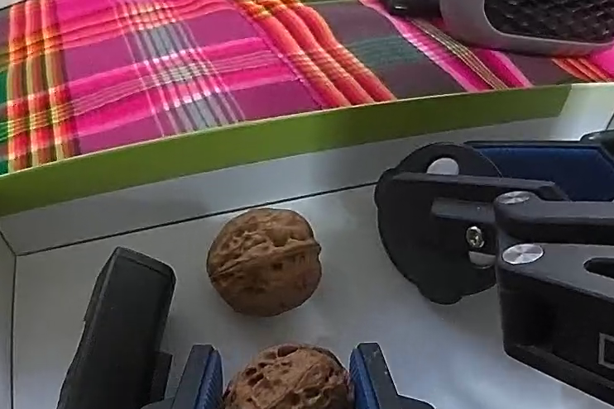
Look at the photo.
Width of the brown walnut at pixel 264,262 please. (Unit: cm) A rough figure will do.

3

